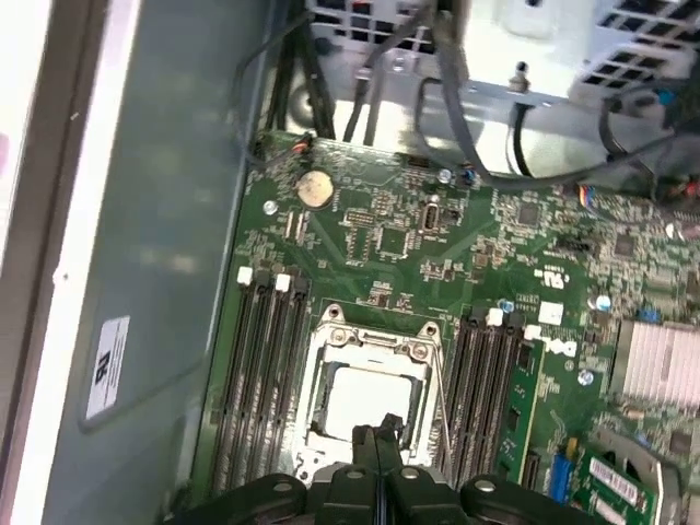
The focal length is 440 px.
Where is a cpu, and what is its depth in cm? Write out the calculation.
Pixel: (363, 397)
Edge pixels: (329, 400), (407, 414)
Span in pixels = sqrt((407 - 329)**2 + (414 - 400)**2) = 79 px
Real span ~ 4.4 cm
Depth = focal length * real span / span in pixels = 440 * 4.4 / 79 = 24.5 cm
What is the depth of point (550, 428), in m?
0.248
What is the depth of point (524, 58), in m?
0.168
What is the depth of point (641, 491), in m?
0.185
